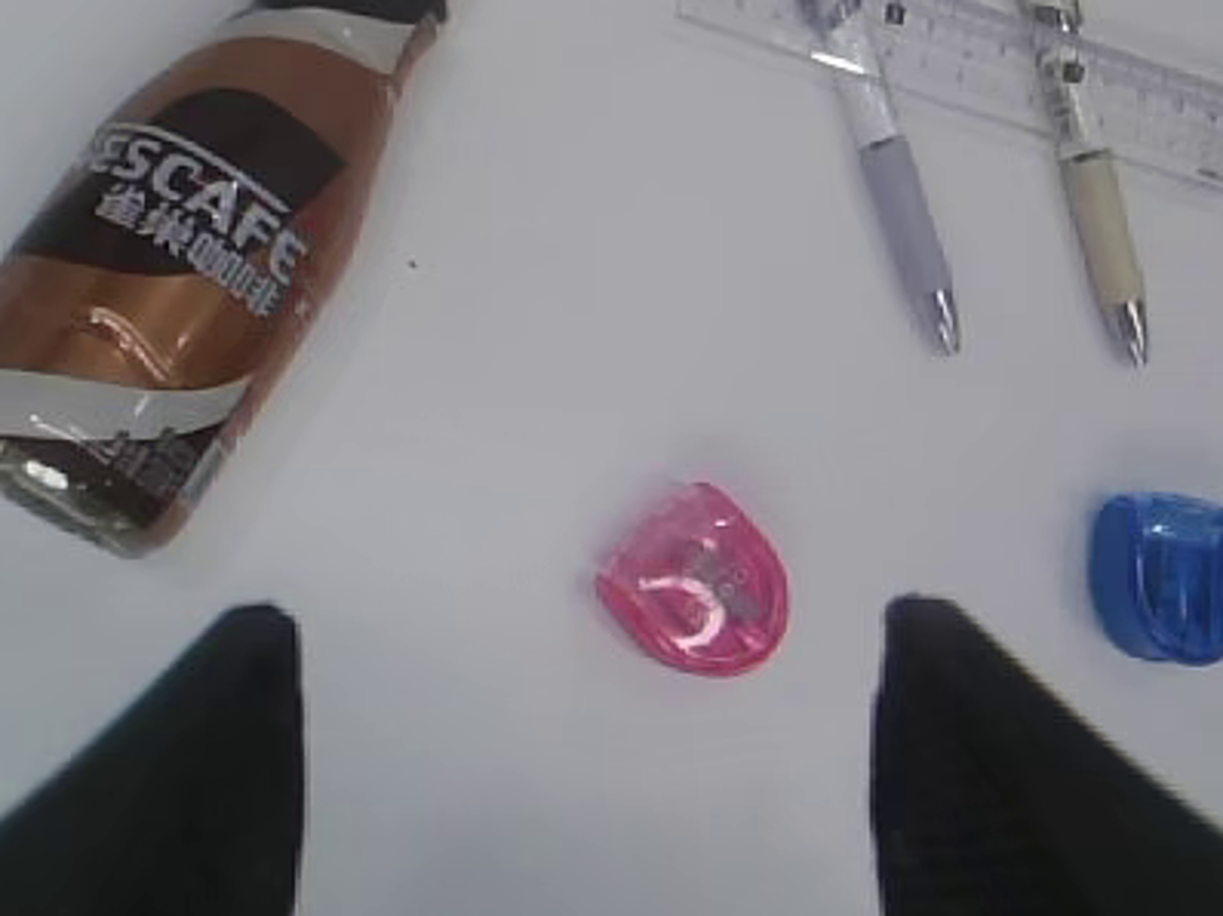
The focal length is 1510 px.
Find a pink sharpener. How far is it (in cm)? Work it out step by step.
Position in the image: (692, 579)
Opposite edges: (634, 524), (767, 656)
Apparent span = sqrt((767 - 634)**2 + (656 - 524)**2) = 187 px
Real span ~ 4.2 cm
Distance = focal length * real span / apparent span = 1510 * 4.2 / 187 = 33.9 cm
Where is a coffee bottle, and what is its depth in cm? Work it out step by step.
Position in the image: (210, 225)
Opposite edges: (119, 108), (348, 258)
Apparent span = sqrt((348 - 119)**2 + (258 - 108)**2) = 274 px
Real span ~ 5.3 cm
Distance = focal length * real span / apparent span = 1510 * 5.3 / 274 = 29.2 cm
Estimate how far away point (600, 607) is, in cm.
35.1
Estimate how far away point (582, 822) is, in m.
0.342
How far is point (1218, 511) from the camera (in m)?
0.375
